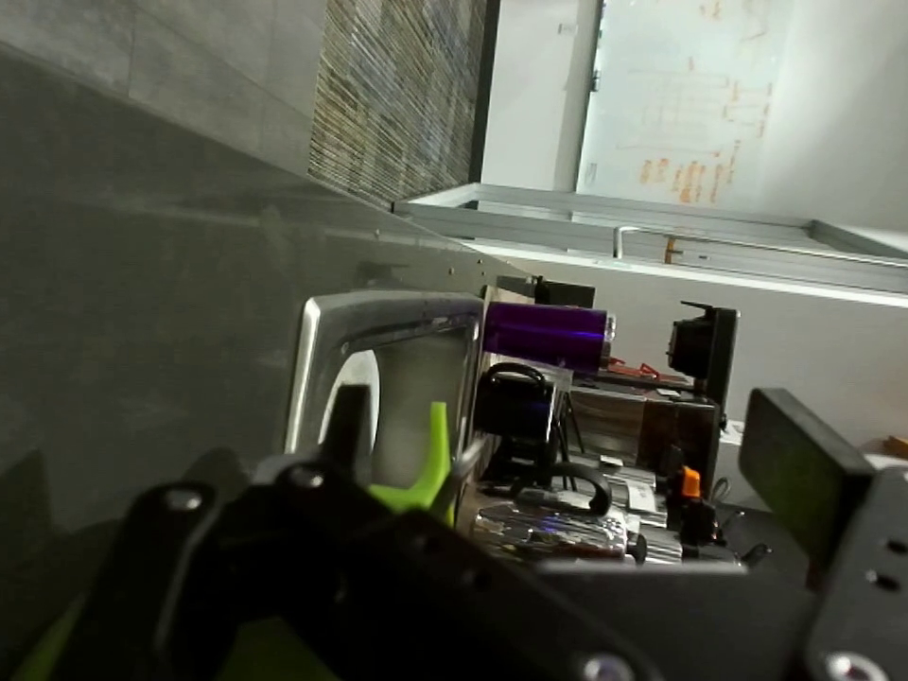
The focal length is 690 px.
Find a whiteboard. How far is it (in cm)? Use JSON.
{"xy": [689, 53], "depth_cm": 473.2}
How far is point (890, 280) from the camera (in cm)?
296.0
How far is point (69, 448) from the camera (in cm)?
17.5
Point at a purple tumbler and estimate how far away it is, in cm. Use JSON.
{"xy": [550, 334], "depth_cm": 87.4}
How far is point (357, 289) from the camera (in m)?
0.382
